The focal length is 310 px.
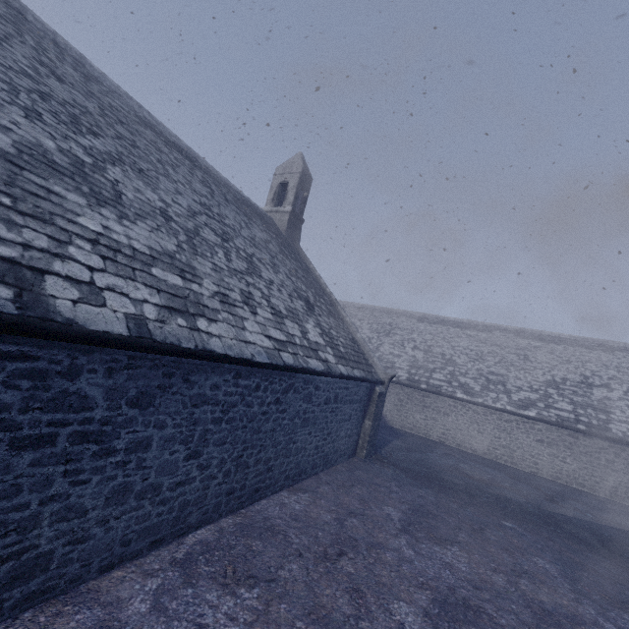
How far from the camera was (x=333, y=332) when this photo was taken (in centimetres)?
1104

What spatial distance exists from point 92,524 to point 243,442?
248 centimetres

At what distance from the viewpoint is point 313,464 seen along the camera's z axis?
8.52 meters

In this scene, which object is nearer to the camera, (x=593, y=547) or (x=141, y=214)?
(x=141, y=214)

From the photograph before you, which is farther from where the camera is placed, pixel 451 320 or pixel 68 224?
pixel 451 320

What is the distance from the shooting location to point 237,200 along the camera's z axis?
11.9 metres

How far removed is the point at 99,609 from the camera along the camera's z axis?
337 centimetres

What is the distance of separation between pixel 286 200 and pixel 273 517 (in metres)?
13.4

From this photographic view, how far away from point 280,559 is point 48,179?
20.6ft

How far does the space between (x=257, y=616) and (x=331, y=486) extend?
4648 millimetres

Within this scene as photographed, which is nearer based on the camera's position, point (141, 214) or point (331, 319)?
point (141, 214)

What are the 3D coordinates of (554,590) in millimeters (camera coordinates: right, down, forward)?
(4584, 5259, 6000)

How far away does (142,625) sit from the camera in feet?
10.9

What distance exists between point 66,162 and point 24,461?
13.1ft

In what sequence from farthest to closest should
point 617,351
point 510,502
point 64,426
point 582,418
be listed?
point 617,351 → point 582,418 → point 510,502 → point 64,426

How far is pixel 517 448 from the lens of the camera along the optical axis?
679 inches

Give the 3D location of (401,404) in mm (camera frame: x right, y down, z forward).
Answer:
(5661, 5853, 20469)

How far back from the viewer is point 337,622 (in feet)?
13.1

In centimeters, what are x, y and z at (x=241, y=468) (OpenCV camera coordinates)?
(-136, 285, 583)

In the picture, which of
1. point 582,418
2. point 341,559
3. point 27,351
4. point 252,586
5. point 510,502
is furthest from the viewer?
point 582,418

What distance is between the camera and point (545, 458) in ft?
54.4

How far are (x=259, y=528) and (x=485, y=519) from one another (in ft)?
21.9

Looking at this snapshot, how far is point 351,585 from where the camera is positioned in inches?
186
